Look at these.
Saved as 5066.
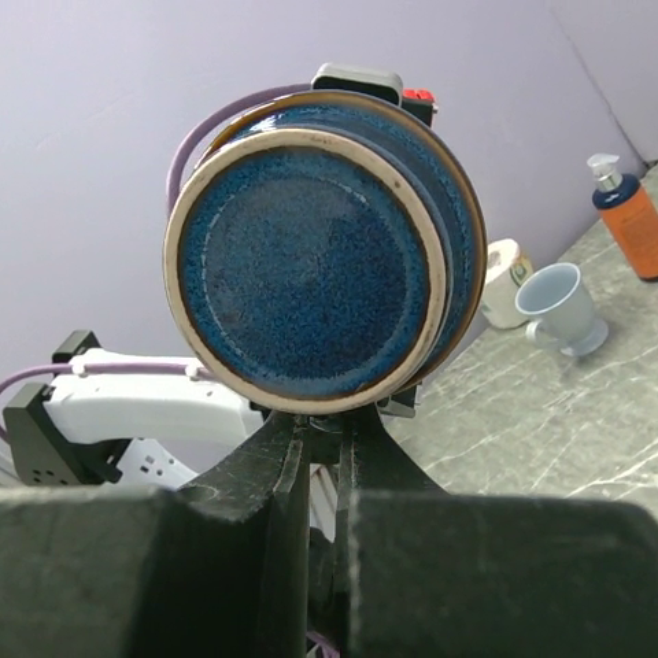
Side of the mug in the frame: right.
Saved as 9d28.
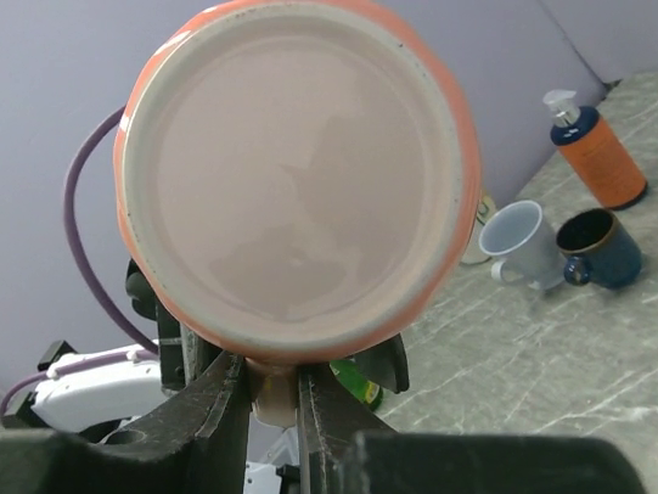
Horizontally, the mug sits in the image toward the right.
